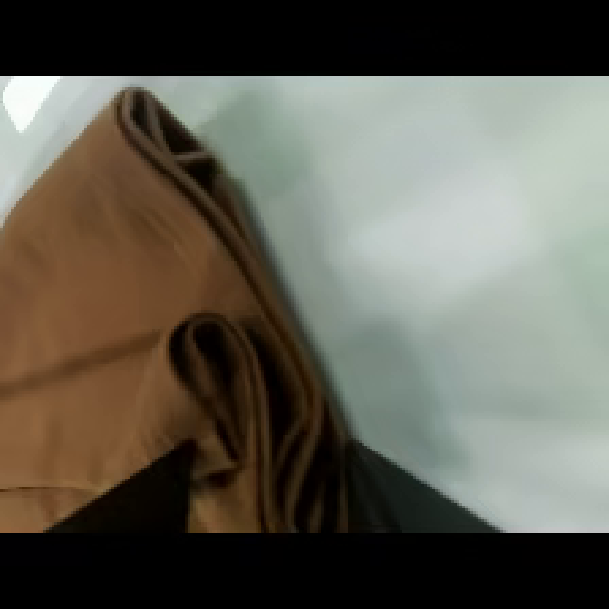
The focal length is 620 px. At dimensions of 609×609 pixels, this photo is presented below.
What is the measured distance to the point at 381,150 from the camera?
0.479ft

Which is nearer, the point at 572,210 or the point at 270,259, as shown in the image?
the point at 572,210

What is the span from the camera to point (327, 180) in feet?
0.516

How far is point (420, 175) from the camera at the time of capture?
0.467 ft

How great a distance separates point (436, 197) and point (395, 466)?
2.92 inches

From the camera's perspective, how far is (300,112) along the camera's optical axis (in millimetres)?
156

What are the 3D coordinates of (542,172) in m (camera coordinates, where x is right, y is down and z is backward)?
(0.056, -0.034, -0.126)

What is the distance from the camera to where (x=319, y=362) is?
0.598ft

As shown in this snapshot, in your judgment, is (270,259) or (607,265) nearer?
(607,265)

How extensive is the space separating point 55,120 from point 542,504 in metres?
0.192

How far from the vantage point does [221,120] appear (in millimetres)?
172

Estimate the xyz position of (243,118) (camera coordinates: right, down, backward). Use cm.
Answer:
(-0.6, -5.9, -16.6)

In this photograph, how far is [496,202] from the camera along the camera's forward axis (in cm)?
13.4

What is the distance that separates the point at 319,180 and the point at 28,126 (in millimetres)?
126

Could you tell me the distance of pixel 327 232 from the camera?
16.3 centimetres

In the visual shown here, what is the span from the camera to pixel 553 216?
128 mm

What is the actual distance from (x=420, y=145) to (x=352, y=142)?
18 millimetres

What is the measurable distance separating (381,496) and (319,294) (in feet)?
0.183

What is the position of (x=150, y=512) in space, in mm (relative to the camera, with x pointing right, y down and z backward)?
(-26, 40, -144)

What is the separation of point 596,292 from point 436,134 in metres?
0.047
